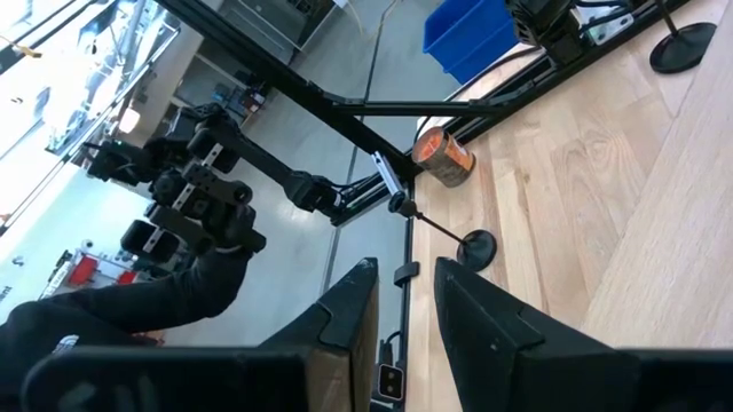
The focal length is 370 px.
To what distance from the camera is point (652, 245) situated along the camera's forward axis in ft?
0.816

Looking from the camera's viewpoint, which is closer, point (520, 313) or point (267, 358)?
point (267, 358)

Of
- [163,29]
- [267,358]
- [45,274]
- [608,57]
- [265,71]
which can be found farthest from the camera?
[163,29]

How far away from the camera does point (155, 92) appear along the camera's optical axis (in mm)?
5231

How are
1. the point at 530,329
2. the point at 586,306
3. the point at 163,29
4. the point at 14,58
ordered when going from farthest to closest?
the point at 163,29, the point at 14,58, the point at 586,306, the point at 530,329

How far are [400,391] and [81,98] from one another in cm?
588.3

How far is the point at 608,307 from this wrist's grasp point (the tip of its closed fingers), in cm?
21.5

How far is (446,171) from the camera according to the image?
2.183ft

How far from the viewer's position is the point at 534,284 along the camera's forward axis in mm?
468

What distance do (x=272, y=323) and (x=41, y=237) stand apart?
320.3cm

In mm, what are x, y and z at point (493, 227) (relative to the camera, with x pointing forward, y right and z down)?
(572, 193, 28)

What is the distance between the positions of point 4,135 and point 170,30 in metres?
2.382

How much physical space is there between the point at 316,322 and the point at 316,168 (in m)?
4.001

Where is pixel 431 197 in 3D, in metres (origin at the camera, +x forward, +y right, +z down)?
(0.739, 0.125, -0.023)

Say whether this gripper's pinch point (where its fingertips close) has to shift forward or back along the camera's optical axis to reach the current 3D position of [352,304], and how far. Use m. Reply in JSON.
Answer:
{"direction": "back", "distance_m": 0.036}

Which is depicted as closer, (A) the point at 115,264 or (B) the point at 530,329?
(B) the point at 530,329

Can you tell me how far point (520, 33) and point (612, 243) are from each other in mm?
356

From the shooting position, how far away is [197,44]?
17.428ft

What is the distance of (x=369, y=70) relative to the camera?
4.175 m

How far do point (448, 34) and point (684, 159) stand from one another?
7.517 ft

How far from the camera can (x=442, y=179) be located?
0.685m

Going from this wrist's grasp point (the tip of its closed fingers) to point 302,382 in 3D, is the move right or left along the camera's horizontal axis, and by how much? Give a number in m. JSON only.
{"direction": "left", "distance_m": 0.017}

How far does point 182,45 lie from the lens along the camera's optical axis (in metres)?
5.230

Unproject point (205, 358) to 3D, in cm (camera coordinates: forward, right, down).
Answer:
(3.4, -1.5, 1.4)

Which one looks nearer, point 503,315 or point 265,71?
point 503,315

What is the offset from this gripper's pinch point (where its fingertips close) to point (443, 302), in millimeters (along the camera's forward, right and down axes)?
(-15, 9, 5)

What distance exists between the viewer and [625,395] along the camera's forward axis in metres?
0.037
